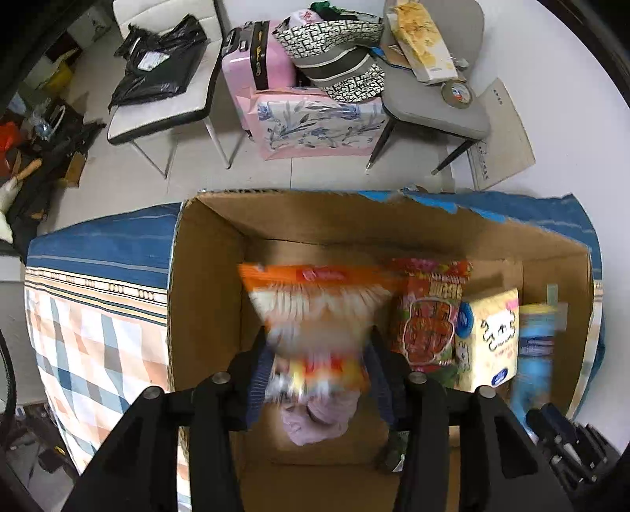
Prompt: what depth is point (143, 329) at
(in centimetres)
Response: It's roughly 19.1 cm from the lens.

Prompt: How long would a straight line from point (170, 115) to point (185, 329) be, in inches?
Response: Roughly 28.4 in.

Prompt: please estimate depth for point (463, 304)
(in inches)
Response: Around 7.0 in.

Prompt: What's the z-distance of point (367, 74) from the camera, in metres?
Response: It's 0.525 m away.

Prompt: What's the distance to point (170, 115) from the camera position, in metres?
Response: Its depth is about 0.508 m.

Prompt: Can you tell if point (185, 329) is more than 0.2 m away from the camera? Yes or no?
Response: No.

